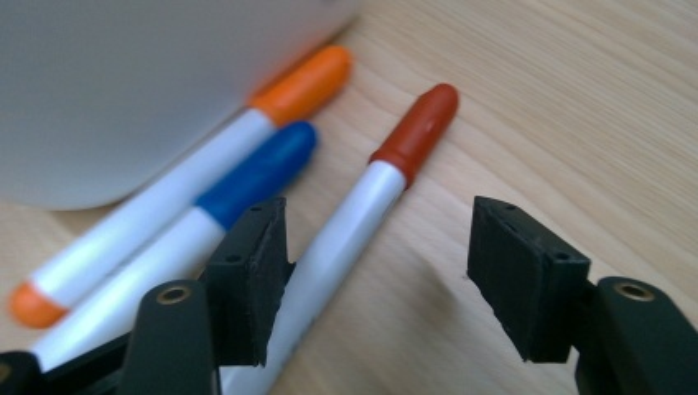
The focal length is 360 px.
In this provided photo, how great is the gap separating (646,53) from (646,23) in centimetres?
2.4

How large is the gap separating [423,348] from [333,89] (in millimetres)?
98

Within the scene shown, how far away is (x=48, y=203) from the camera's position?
0.328 feet

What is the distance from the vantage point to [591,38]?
0.581 feet

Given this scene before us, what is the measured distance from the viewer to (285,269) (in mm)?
101

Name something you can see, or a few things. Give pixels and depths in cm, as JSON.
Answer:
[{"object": "white bin", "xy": [124, 81], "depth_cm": 8.3}]

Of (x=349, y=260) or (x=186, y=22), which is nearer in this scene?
(x=186, y=22)

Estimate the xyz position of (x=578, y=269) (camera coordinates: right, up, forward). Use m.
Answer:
(0.041, -0.013, 0.063)

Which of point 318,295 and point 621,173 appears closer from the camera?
point 318,295

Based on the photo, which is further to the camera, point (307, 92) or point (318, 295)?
point (307, 92)

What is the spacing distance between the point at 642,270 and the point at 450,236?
0.224 feet

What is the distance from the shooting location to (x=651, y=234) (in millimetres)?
131

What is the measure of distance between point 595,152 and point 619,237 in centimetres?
3.7

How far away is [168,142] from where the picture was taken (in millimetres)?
108

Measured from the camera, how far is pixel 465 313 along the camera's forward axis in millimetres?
114

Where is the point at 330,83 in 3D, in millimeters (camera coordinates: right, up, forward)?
(-7, 44, 137)

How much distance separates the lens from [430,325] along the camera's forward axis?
111 mm

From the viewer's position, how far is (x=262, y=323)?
0.069 m
